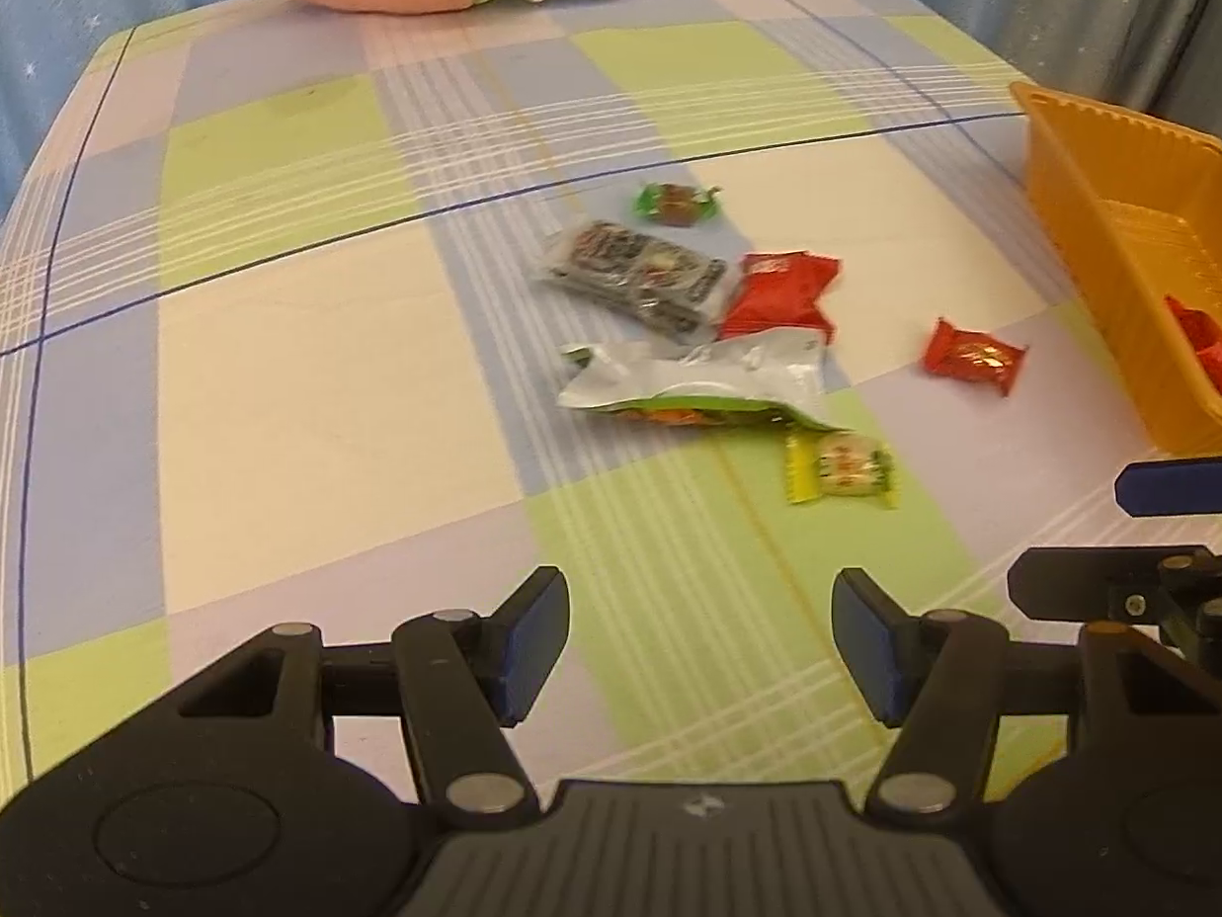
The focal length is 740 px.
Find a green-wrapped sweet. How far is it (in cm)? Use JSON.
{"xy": [678, 204], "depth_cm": 36.2}
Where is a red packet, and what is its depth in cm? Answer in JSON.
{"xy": [779, 297], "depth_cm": 31.6}
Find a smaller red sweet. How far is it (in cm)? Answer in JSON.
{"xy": [975, 357], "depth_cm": 32.1}
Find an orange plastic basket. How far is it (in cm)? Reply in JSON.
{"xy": [1105, 172], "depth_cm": 44.6}
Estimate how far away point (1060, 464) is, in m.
0.308
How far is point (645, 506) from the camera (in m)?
0.270
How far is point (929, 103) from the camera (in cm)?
50.2
